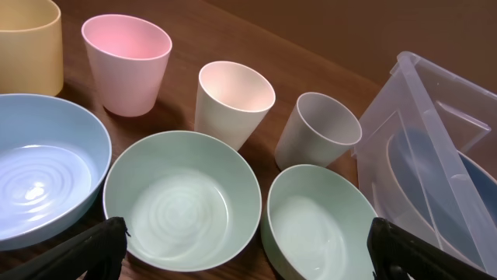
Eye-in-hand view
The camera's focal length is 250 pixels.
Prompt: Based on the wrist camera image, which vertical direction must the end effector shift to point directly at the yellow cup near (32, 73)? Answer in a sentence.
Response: Head up to aim at the yellow cup near (32, 73).

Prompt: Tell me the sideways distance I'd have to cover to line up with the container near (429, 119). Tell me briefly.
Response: Probably 16.2 centimetres to the right.

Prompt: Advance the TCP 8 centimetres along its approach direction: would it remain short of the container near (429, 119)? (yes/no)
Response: Yes

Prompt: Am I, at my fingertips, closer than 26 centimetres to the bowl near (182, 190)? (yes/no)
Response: Yes

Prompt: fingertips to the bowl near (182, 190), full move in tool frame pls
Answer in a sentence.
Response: The fingertips will meet the bowl near (182, 190) after a gripper-frame move of 6.4 centimetres to the left, 7.8 centimetres down and 12.5 centimetres forward.

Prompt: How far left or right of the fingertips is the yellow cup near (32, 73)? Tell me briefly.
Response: Looks like 19.2 centimetres to the left.

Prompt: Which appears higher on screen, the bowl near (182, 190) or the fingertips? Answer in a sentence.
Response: In the camera image, the bowl near (182, 190) appears higher than the fingertips.

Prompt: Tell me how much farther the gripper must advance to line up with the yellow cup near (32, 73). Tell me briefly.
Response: About 15.4 centimetres.

